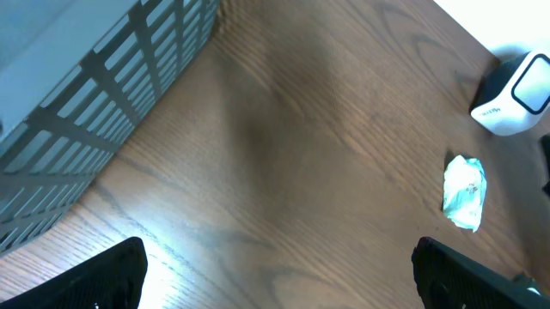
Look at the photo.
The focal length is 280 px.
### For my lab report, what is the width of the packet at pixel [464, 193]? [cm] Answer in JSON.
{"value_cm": 6.9}

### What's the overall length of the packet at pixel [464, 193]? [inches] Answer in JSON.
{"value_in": 4.6}

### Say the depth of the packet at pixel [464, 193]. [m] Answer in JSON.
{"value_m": 0.467}

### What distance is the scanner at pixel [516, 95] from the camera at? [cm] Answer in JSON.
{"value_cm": 44.7}

